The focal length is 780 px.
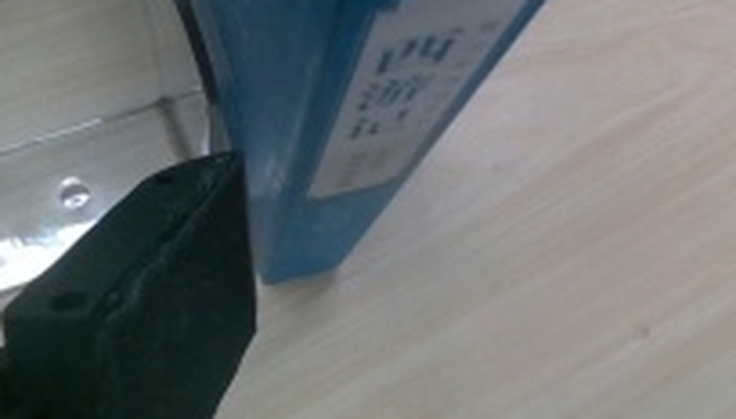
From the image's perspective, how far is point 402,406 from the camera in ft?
0.90

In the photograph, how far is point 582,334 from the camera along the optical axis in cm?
29.3

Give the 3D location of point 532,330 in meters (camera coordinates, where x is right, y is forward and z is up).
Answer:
(0.061, 0.289, -0.045)

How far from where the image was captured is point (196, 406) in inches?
3.26

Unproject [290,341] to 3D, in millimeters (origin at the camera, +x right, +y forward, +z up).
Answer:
(-25, 273, -44)

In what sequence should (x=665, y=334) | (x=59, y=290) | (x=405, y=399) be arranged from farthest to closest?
(x=665, y=334) > (x=405, y=399) > (x=59, y=290)

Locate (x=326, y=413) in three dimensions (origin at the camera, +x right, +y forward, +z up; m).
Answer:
(-0.013, 0.270, -0.068)

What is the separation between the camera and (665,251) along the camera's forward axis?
1.008 ft

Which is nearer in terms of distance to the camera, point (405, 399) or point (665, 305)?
point (405, 399)

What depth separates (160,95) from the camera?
0.28m

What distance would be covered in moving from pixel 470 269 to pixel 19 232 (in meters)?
0.15

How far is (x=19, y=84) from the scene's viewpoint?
0.903 feet

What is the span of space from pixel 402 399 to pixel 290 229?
0.368ft

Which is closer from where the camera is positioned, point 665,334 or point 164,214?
point 164,214

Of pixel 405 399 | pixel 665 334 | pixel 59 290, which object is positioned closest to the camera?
pixel 59 290

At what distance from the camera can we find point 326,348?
0.28 m

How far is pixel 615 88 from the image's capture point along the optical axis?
0.32 meters

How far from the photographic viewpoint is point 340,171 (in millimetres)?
150

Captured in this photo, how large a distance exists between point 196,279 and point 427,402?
0.21 metres

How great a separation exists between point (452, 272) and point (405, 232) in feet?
0.07

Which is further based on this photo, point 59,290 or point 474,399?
point 474,399

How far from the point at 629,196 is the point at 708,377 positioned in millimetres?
77

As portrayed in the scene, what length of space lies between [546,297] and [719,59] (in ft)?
0.47
